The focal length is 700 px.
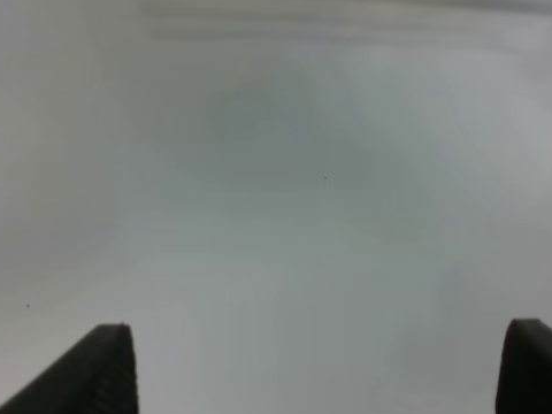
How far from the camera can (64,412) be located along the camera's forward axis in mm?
93

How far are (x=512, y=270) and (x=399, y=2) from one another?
9.44 inches

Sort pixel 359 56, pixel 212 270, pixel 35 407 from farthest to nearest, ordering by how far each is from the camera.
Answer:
pixel 359 56 → pixel 212 270 → pixel 35 407

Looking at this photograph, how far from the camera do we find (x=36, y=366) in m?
0.383

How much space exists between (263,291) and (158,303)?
0.200 feet

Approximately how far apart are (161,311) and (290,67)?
206mm

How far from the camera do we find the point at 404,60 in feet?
1.687

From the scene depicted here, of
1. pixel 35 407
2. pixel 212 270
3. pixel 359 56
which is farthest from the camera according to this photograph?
pixel 359 56

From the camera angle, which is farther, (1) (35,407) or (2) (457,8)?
(2) (457,8)

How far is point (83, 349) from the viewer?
11.1 centimetres

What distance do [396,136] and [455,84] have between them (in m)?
0.069

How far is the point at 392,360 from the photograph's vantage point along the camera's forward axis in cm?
39.1

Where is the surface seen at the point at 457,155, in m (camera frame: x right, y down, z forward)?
(0.123, -0.035, 0.469)

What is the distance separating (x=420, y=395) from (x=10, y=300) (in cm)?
23.5

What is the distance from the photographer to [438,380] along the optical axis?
385 mm

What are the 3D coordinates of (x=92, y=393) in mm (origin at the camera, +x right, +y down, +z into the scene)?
(-26, 27, 102)

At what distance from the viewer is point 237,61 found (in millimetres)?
507

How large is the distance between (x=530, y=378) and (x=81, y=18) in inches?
19.00

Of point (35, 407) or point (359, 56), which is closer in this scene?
point (35, 407)

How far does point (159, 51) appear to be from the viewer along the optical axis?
509mm

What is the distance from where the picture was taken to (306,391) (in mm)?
380

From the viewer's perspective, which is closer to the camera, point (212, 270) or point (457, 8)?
point (212, 270)

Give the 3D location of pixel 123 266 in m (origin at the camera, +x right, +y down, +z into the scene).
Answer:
(-0.090, 0.035, 0.417)
